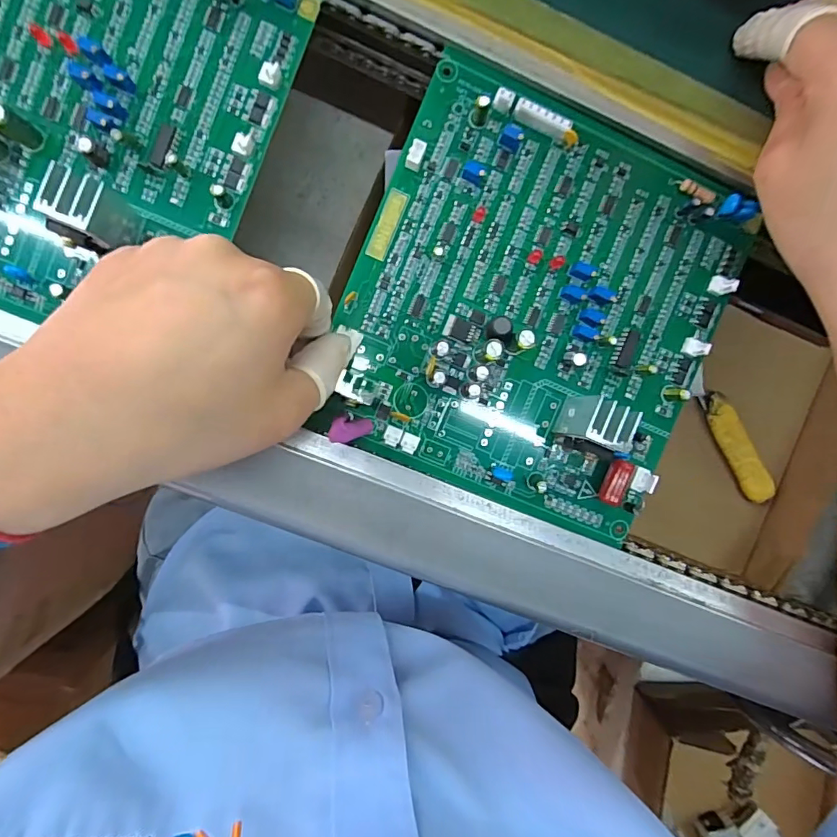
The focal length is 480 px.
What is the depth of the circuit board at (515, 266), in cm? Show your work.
Opposite edges: (603, 121), (456, 486)
Physical size: about 18.9 cm
Apparent size = sqrt((603 - 456)^2 + (486 - 121)^2) = 393 px
Depth = focal length * physical size / apparent size = 480 * 18.9 / 393 = 23.1 cm
